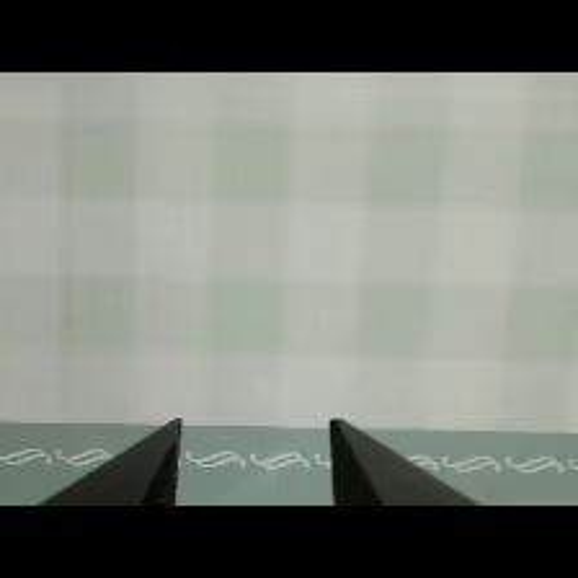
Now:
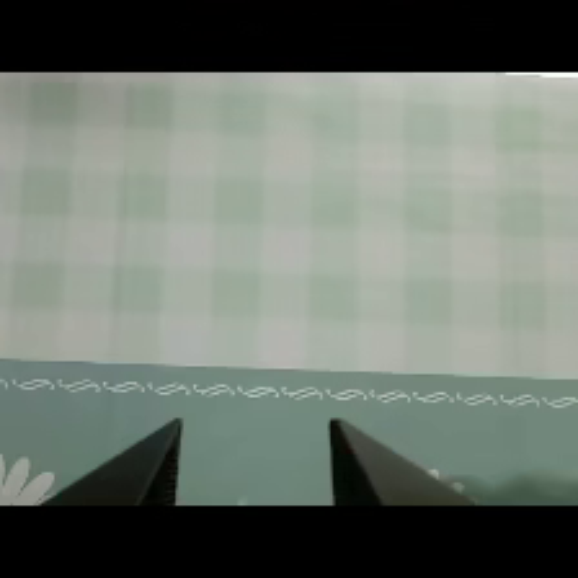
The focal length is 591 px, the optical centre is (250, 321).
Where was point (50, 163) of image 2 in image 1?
out of view
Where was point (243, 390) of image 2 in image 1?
[257, 460]
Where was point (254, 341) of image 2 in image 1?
[271, 390]
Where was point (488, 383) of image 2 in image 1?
out of view
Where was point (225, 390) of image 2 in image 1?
[232, 459]
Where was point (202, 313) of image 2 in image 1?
[195, 350]
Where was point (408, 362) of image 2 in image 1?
[495, 417]
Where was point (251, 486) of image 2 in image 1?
out of view
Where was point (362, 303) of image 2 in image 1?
[433, 331]
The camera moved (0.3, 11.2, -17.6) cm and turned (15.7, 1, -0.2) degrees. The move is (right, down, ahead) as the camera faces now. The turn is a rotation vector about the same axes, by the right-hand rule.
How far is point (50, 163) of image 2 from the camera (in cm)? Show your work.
Same point in image 1: out of view, so can't triangulate
Depth by eye ~ 50.3 cm
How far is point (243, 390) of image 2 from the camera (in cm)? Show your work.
Same point in image 1: (257, 460)
Lens distortion: small
Corrected for the turn = (257, 460) rotated by (-15.7, -1, 0.2) degrees = (246, 648)
Disparity in y = 648 - 390 = 258 px
Pixels from centre = 648 - 321 = 327 px
Depth = (focal length * move down - pixels from centre * move ahead) / disparity = (591 * 11.2 - 327 * (-17.6)) / 258 = (6619.2 - (-5755.2)) / 258 = 12374.4 / 258 = 48.0 cm
